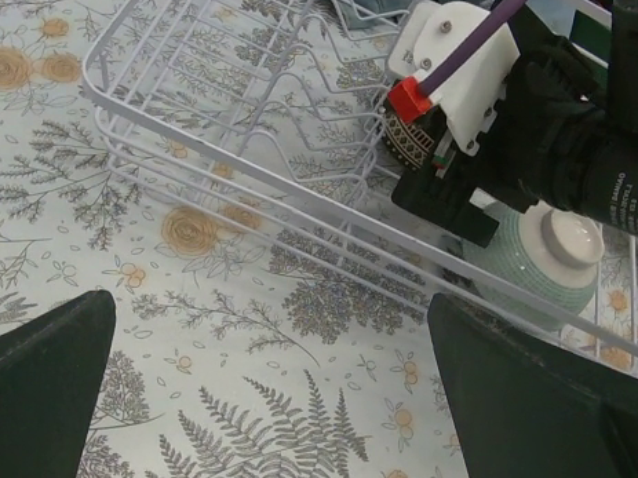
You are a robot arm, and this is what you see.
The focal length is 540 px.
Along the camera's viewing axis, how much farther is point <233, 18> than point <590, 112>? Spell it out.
nineteen centimetres
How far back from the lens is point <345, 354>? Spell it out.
thirty-eight centimetres
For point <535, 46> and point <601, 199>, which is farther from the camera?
point <535, 46>
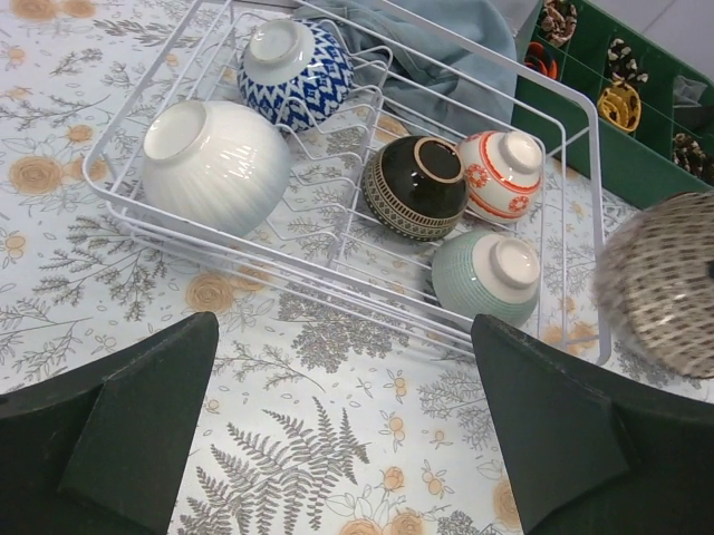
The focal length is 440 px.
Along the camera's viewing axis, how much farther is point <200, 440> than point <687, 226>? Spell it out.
seven centimetres
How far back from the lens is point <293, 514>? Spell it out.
thirty-three centimetres
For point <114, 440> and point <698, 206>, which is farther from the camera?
point <698, 206>
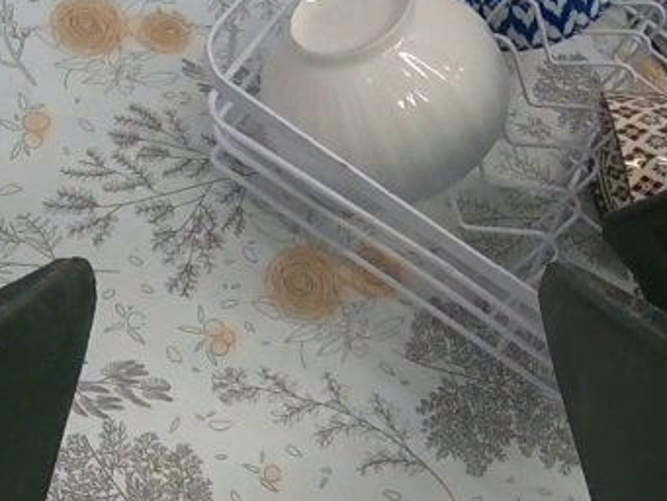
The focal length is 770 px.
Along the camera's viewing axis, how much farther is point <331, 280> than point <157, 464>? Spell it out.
five centimetres
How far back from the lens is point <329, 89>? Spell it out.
thirty-one centimetres
